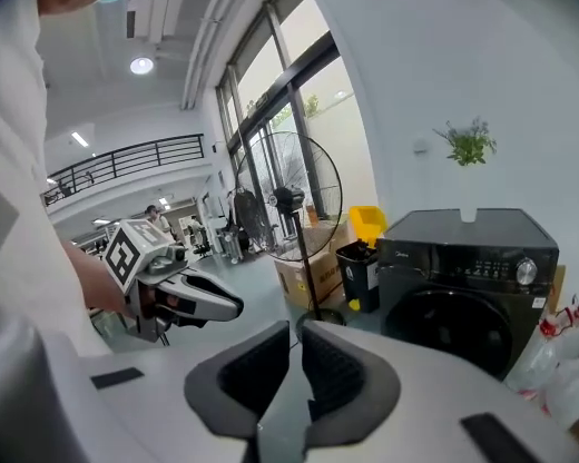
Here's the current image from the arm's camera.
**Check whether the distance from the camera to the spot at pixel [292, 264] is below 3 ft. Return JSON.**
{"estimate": false}

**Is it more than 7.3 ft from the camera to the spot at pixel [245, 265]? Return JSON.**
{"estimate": true}

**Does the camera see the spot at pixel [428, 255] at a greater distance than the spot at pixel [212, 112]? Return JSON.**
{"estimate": false}

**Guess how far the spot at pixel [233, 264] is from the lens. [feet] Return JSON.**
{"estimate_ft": 10.4}

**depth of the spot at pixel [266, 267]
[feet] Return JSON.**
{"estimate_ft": 8.7}

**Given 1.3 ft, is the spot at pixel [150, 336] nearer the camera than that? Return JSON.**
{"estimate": true}

